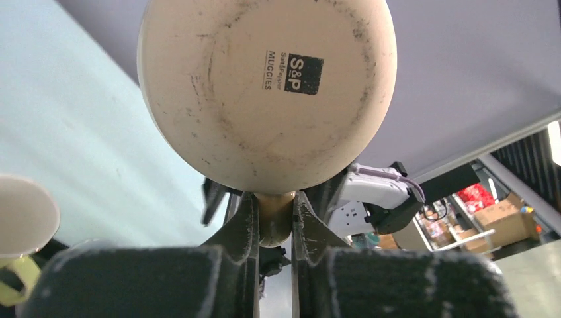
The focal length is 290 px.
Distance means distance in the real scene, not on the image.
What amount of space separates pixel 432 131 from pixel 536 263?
160.67 inches

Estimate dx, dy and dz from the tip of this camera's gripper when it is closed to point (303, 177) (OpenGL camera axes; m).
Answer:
(0.009, 0.012, 0.047)

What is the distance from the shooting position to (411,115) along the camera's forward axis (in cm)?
82.9

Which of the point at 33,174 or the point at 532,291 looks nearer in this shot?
the point at 33,174

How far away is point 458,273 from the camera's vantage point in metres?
0.033

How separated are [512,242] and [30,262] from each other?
15.673 feet

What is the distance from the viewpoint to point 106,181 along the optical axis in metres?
0.496

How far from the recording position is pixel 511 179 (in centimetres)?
383.0

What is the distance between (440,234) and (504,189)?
1.023 m

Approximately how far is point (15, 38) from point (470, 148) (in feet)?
3.702

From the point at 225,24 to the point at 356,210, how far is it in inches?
21.06

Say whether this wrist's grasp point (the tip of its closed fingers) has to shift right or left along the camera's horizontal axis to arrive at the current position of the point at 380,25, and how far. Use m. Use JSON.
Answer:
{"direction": "right", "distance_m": 0.031}

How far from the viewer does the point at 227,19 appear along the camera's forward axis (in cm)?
7.9

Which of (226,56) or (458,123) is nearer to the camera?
(226,56)

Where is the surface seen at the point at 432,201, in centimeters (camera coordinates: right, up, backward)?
(55.2, -15.5, -103.9)

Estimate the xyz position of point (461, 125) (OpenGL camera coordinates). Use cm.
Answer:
(53.5, 10.1, -84.6)

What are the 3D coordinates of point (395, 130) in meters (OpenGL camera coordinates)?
(0.341, 0.086, -0.854)

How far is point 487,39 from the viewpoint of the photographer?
719mm

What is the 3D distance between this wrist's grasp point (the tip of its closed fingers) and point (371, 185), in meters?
0.348

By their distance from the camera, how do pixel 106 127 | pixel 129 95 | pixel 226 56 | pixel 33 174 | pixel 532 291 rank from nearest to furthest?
pixel 226 56 → pixel 33 174 → pixel 106 127 → pixel 129 95 → pixel 532 291

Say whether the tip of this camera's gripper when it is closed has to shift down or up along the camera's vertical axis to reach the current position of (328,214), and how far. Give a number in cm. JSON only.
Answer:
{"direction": "down", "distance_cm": 2.9}

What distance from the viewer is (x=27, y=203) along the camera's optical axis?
0.933ft

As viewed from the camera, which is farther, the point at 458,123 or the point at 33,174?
the point at 458,123

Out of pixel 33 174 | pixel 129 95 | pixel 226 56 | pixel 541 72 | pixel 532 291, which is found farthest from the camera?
pixel 532 291

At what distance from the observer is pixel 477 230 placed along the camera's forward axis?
369.5cm

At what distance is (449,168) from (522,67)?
33.1 centimetres

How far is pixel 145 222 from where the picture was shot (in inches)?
20.67
